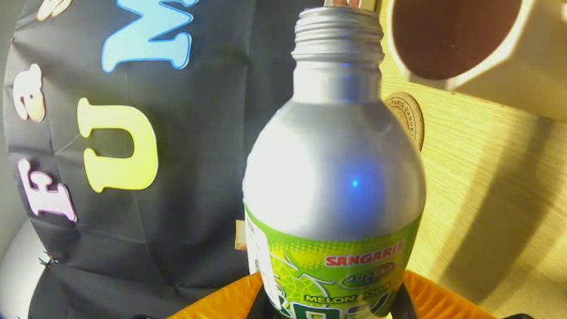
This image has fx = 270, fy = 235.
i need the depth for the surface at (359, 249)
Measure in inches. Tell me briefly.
Close to 2.9 inches.

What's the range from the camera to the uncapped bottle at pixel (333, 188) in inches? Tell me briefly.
The depth is 2.8 inches.

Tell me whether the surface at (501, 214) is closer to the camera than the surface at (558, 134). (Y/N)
N

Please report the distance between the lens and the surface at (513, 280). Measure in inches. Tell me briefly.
Roughly 5.0 inches from the viewpoint.

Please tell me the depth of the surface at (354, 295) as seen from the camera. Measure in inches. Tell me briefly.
The camera is 3.3 inches from the surface at (354, 295).

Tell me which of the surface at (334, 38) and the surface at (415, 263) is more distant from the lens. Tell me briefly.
I'd go with the surface at (415, 263).

